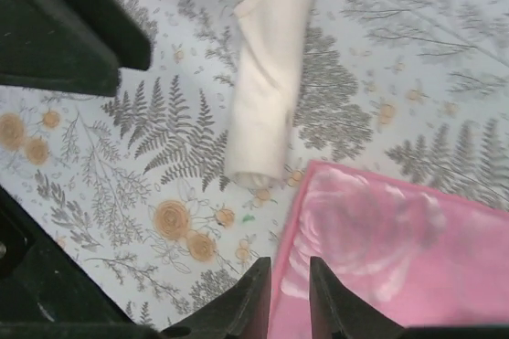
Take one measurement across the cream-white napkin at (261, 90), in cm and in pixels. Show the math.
Actual span ~ 5.3 cm
Edges: (235, 89), (297, 93)
Apparent span = sqrt((297 - 235)**2 + (93 - 89)**2) = 62 px
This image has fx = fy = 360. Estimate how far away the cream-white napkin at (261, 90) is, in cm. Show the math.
Distance from the camera = focal length * actual span / apparent span = 360 * 5.3 / 62 = 30.8 cm
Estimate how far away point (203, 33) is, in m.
0.335
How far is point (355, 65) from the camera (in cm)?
30.9
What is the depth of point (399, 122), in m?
0.305
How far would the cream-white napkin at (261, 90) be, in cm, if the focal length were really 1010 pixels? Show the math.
Distance from the camera = focal length * actual span / apparent span = 1010 * 5.3 / 62 = 86.3 cm
